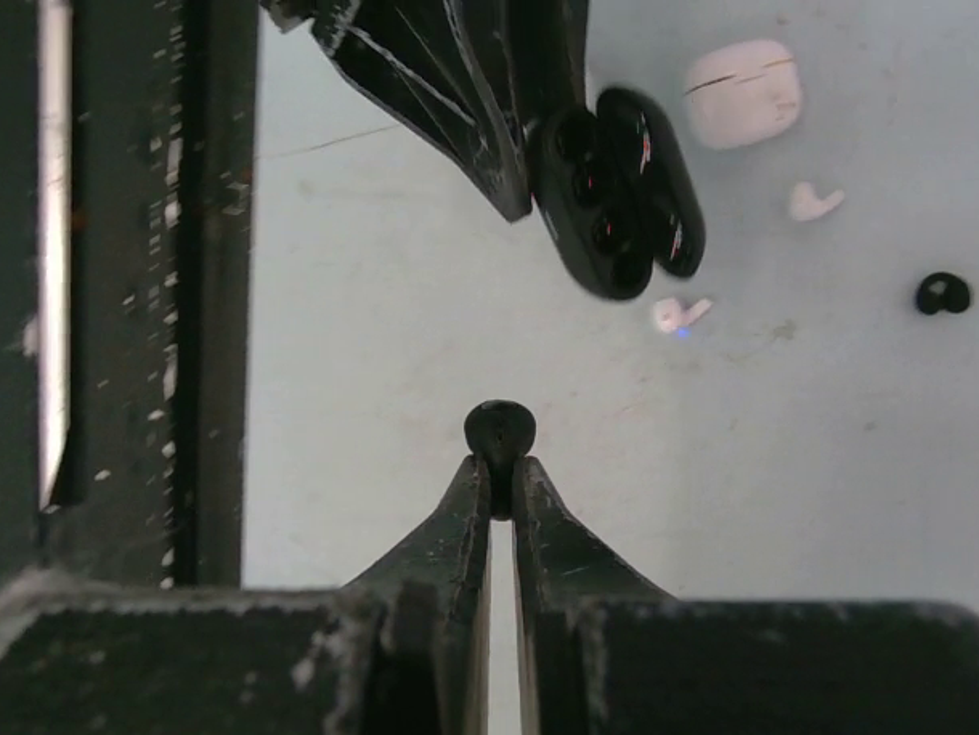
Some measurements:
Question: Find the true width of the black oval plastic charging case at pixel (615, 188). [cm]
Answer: 4.5 cm

